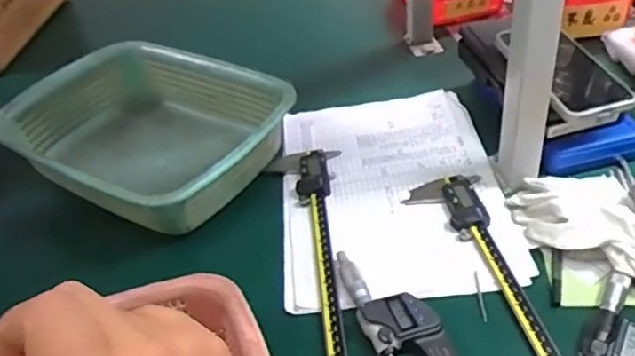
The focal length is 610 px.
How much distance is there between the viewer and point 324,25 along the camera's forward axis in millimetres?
1285

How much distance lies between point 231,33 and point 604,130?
0.740m

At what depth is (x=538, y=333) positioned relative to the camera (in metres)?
0.471

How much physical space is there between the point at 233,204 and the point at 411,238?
182 millimetres

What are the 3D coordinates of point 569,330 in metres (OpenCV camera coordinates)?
(0.196, 0.119, 0.469)

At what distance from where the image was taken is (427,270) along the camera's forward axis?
0.532 meters

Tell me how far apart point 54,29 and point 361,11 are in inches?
25.45

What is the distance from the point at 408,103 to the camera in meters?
0.721

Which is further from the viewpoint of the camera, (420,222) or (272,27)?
(272,27)

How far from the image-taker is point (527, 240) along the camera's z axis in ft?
1.789

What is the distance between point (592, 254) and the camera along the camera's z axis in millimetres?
521

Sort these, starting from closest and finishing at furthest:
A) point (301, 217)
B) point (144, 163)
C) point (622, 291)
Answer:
point (622, 291), point (301, 217), point (144, 163)

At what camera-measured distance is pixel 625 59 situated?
0.740 metres

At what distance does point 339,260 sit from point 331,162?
5.57 inches

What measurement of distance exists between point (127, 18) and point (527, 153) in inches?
27.03

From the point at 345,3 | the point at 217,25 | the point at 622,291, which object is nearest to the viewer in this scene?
the point at 622,291

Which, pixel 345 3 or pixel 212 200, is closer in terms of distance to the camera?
pixel 212 200

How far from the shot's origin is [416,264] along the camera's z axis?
0.537 m

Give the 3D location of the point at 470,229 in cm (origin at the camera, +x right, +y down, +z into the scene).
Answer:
(14.1, 4.7, 55.9)

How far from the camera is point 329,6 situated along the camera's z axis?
125.8 cm

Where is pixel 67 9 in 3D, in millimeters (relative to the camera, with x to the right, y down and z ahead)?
(-357, -242, 888)

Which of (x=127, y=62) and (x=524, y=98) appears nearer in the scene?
(x=524, y=98)

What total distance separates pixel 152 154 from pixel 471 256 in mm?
367
